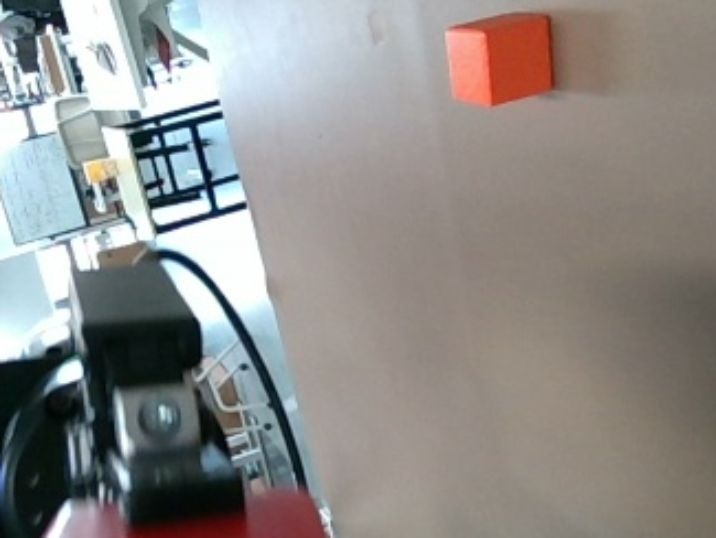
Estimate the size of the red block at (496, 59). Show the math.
True span ≈ 6.2 cm
Endpoints: (450, 62), (549, 56)
Apparent span = √((549 - 450)² + (62 - 56)²) = 99 px
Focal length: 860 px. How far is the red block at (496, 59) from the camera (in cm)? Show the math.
Depth = focal length × true span / apparent span = 860 × 6.2 / 99 = 53.9 cm
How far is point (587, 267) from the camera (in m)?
0.579
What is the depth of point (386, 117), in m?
0.824
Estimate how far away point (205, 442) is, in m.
0.204
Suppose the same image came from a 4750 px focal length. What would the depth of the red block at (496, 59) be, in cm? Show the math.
Depth = focal length × true span / apparent span = 4750 × 6.2 / 99 = 297.5 cm
